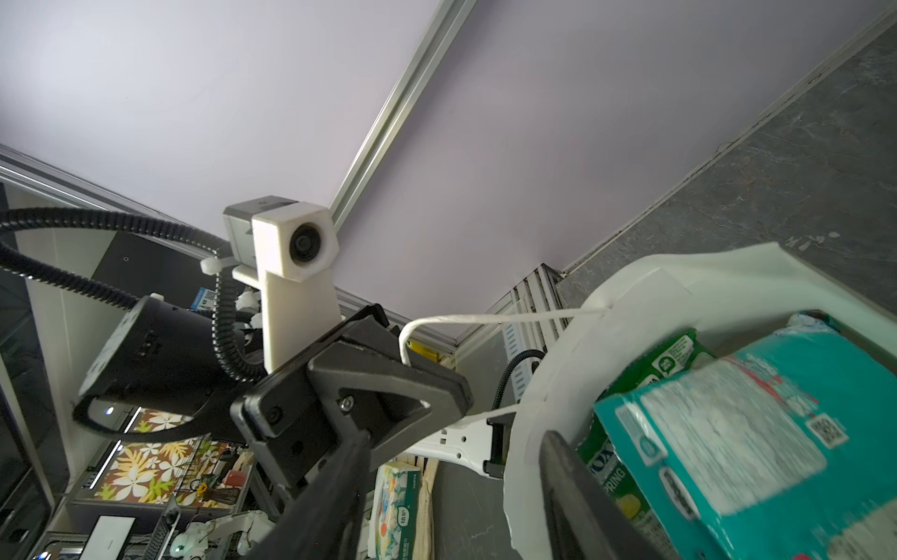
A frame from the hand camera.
Prompt: The gripper needs to line up with the teal packet @ (755, 444); what side-to-side move does that take (centimetres)? Return JSON. Positive means left.
Response: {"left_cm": -13.9}

Prompt: How far apart sideways are the gripper tips and the green packet @ (680, 354), and in what direction (centimetres)? Return JSON. Use signs: + is left.
Response: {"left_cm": -13.1}

Prompt: Looking down the gripper's axis, how far ahead of the tips is the green packet @ (680, 354) (centimetres)? Return JSON.
Response: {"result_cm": 8.1}

